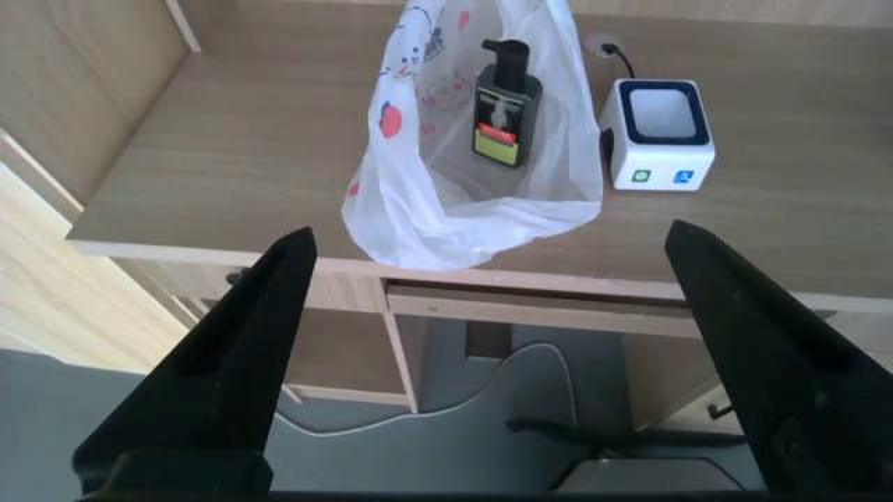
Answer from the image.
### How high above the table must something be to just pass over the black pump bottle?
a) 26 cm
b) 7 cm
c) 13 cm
c)

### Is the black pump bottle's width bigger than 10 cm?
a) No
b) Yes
a)

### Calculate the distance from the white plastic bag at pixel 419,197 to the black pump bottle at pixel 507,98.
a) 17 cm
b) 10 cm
a)

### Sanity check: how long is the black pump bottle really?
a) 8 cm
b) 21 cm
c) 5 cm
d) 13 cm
d)

